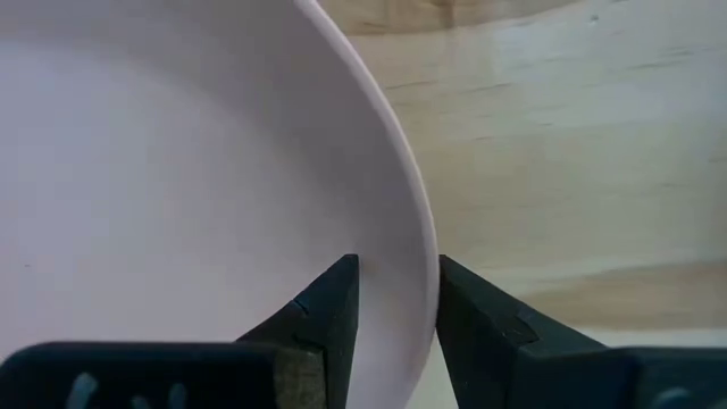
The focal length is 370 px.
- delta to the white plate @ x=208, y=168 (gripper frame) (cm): 5.7 to the left; 2.9 up; 0.9 forward
